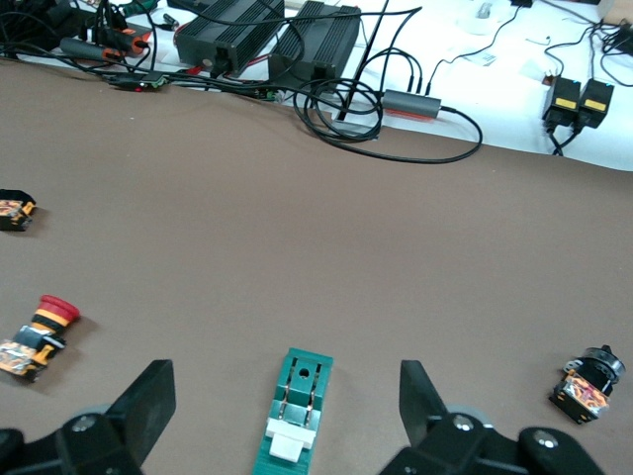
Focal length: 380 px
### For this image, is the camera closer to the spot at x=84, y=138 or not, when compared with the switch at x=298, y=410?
No.

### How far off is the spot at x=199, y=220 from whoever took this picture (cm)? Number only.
48.6

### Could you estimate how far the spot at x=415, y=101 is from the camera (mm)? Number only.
624

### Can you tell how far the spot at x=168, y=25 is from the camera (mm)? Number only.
806

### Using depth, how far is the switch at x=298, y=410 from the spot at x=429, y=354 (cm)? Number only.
14.9

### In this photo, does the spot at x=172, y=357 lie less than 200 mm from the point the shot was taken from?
No.

